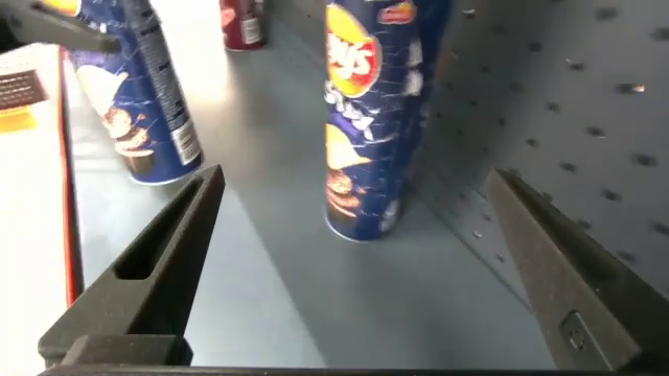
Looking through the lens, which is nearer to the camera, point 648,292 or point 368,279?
point 648,292

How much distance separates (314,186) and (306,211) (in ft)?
0.108

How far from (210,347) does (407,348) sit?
145mm

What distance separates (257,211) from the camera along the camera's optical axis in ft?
1.097

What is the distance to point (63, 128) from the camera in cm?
39.5

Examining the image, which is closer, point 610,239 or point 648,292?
point 648,292

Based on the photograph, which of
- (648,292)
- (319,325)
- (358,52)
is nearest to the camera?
(648,292)

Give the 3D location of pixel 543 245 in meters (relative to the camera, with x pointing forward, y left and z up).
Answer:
(0.090, -0.055, -0.015)

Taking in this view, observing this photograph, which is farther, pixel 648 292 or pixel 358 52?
pixel 358 52

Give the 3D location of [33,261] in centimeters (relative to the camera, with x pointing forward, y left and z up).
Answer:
(28.2, 24.9, -6.2)

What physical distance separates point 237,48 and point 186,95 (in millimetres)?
124

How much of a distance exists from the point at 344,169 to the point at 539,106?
0.126 meters

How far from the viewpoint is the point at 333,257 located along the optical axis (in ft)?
0.996

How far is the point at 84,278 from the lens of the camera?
10.75 inches

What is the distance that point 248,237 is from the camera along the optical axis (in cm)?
31.4

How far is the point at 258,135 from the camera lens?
1.330 ft

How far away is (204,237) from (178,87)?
215 mm

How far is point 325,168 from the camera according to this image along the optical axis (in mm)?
375

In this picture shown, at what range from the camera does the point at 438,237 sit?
31.7 centimetres

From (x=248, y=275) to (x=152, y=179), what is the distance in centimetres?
11.9

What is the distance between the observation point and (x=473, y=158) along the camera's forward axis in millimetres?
257

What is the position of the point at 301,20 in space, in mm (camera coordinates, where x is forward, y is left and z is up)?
(447, 41, 220)

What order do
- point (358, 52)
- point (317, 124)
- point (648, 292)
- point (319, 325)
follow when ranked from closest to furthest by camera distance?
1. point (648, 292)
2. point (358, 52)
3. point (319, 325)
4. point (317, 124)
